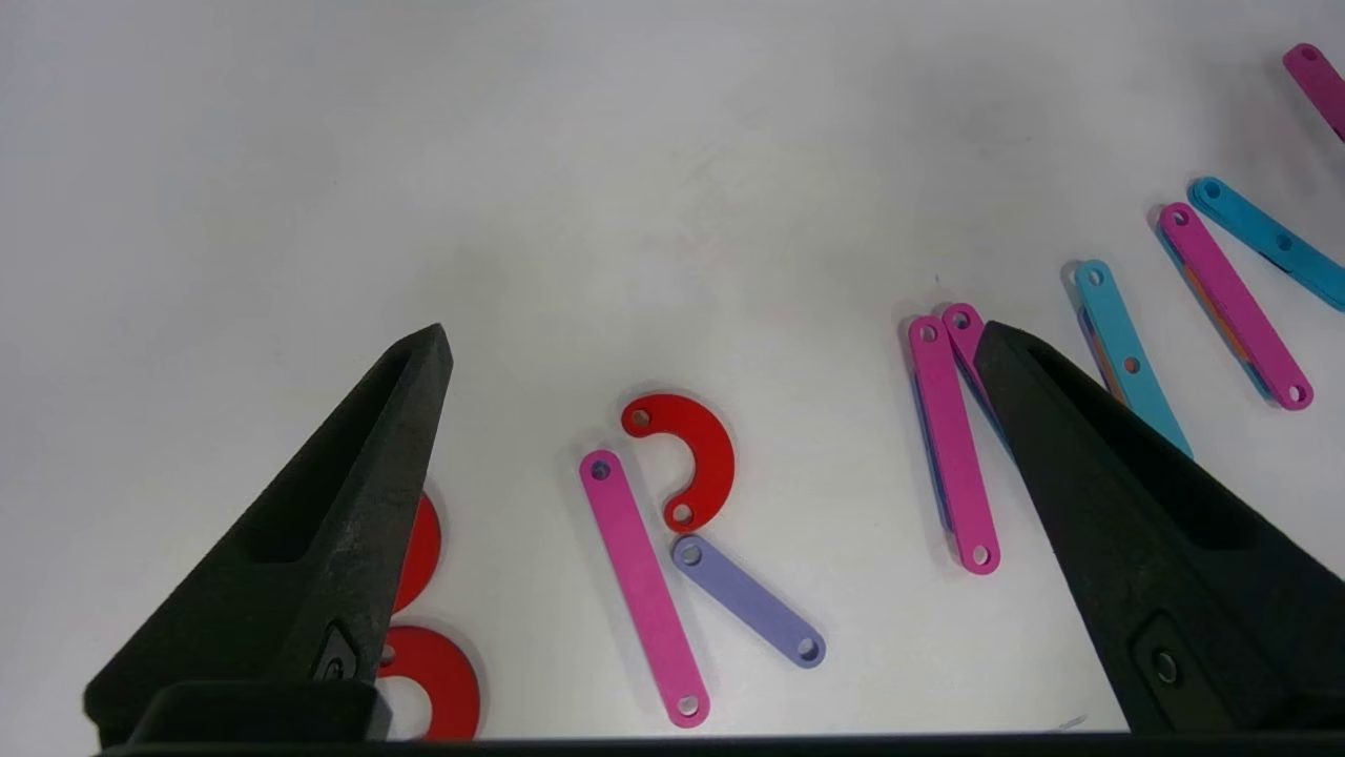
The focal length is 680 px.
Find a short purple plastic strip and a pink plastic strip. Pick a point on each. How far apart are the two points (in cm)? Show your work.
Short purple plastic strip: pixel (778, 623), depth ≈ 32.1 cm
Pink plastic strip: pixel (931, 345), depth ≈ 34.5 cm
Difference in the image plane ≈ 15.7 cm
Depth difference = 34.5 - 32.1 = 2.4 cm
Straight-line distance = √(difference in the image plane² + depth difference²) = √(15.7² + 2.4²) = 15.9 cm
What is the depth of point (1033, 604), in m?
0.338
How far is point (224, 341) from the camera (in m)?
0.323
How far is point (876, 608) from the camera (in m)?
0.330
